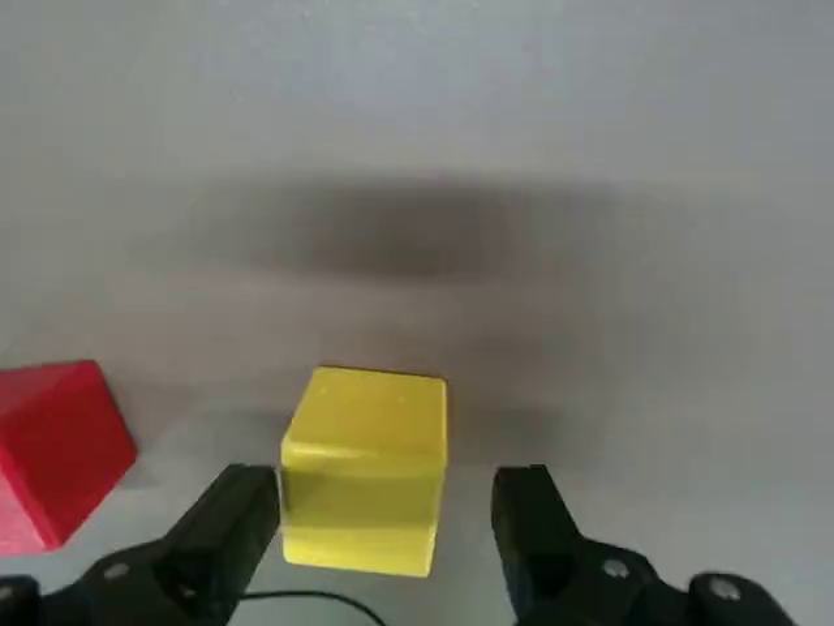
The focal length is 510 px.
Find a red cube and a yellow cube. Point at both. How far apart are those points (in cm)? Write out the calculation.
Red cube: at (68, 449), depth ≈ 17.5 cm
Yellow cube: at (362, 446), depth ≈ 14.8 cm
Gap in the image plane ≈ 10.7 cm
Depth gap = 17.5 - 14.8 = 2.7 cm
Total distance = sqrt(gap in the image plane^2 + depth gap^2) = sqrt(10.7^2 + 2.7^2) = 11.0 cm
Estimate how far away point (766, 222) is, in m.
0.164
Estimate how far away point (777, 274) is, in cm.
17.1
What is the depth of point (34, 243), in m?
0.175
